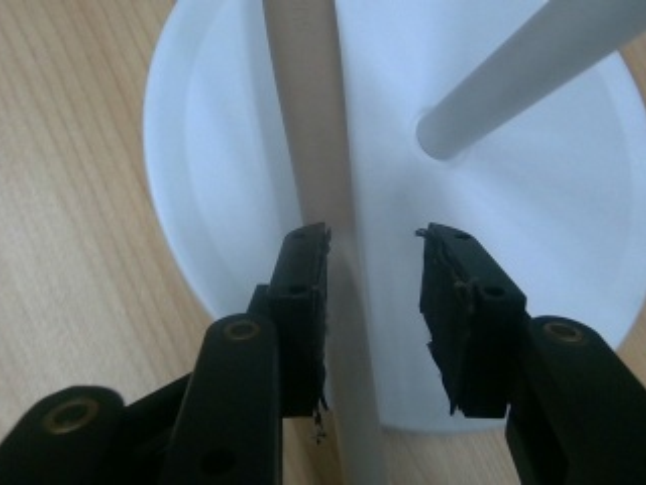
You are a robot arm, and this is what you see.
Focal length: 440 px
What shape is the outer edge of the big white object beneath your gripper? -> Its outer edge is round.
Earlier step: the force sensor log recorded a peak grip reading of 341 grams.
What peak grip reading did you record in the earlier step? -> The peak grip reading was 341 grams.
At what distance from the camera does the point seen at (319,203) appear? I need it in centimetres. -> 12.7
Which of the point at (299,146) and the point at (586,348) is at the front, depth-wise? -> point at (586,348)
What depth does the camera see the point at (206,25) at? I need it in centimetres. -> 15.2
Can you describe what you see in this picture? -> My two black gripper fingers are above a white round object with a pale rod rising from it and a long beige-grey strip running across it, all on a light wood-grain surface.
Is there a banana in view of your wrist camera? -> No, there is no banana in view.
Where along the depth axis is the point at (376,160), counting from the camera? I need it in centimetres. -> 15.9
